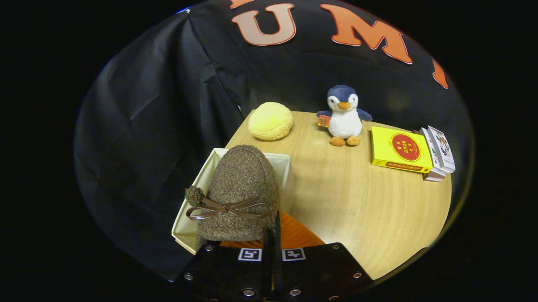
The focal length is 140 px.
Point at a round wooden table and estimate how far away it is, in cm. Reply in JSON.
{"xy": [357, 209], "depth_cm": 30.2}
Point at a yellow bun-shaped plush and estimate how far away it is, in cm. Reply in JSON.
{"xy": [270, 121], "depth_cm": 44.4}
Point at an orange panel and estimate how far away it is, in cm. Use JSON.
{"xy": [296, 235], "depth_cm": 9.0}
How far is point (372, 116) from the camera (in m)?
0.528
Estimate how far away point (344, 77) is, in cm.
44.6
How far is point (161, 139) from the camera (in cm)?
56.4
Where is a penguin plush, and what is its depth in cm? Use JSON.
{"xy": [344, 115], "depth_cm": 37.8}
